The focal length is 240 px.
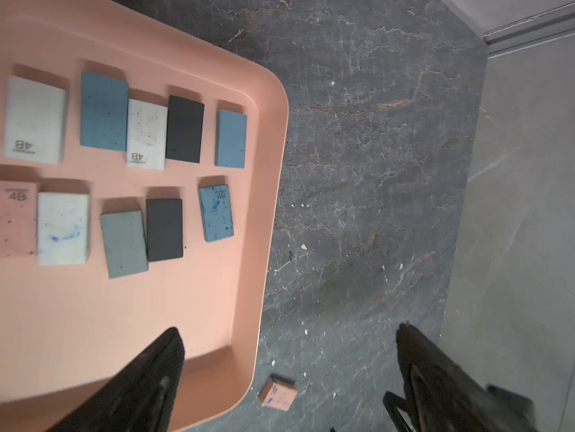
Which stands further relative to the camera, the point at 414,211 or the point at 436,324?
the point at 436,324

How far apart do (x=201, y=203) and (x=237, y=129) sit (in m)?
0.06

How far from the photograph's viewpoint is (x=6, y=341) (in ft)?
0.53

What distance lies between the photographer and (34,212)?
149 mm

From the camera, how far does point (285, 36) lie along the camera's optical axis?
224 mm

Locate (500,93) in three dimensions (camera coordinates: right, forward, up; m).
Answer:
(0.412, 0.453, 0.222)

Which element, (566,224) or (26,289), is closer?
(26,289)

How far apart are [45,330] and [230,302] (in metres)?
0.13

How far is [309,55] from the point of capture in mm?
241

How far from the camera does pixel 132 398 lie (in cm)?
7.0

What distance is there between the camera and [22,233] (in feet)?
0.49

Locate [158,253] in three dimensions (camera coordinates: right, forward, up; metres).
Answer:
(-0.098, 0.186, -0.026)

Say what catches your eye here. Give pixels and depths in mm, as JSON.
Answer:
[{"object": "pink eraser", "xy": [6, 218], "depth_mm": 143}, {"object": "shallow salmon-pink plastic storage box", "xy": [114, 318], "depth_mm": 189}, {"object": "white eraser", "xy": [34, 119], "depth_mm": 141}, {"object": "ink-stained blue eraser", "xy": [216, 214], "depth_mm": 205}]

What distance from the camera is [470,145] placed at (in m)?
0.45

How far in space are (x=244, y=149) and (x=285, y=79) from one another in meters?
0.08

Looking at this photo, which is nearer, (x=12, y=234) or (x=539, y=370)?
(x=12, y=234)

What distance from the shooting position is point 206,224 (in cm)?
20.1

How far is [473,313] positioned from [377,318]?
27.8 cm
